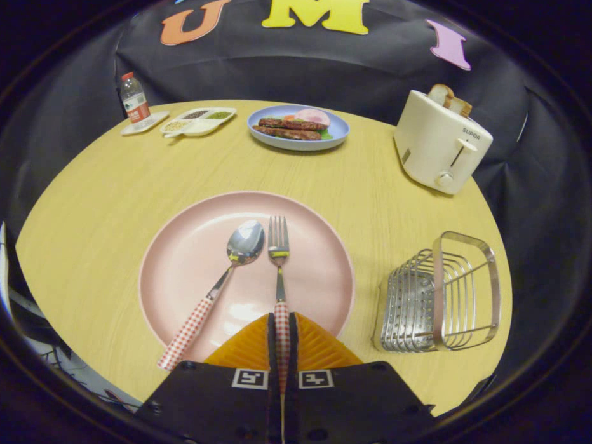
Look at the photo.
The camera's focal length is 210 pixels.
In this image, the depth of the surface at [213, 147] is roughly 33.7 centimetres.
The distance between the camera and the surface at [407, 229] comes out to 24.5 centimetres.
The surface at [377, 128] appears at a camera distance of 46.7 centimetres.
